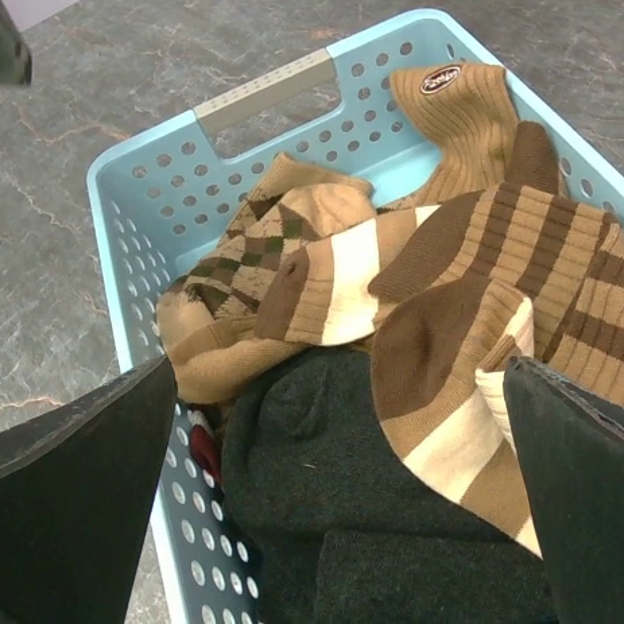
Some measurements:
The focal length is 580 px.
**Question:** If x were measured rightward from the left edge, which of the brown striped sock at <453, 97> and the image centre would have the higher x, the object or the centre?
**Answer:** the object

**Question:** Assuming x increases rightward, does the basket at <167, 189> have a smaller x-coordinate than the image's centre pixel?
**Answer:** yes

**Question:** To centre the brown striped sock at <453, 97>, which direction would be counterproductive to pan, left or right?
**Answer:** left

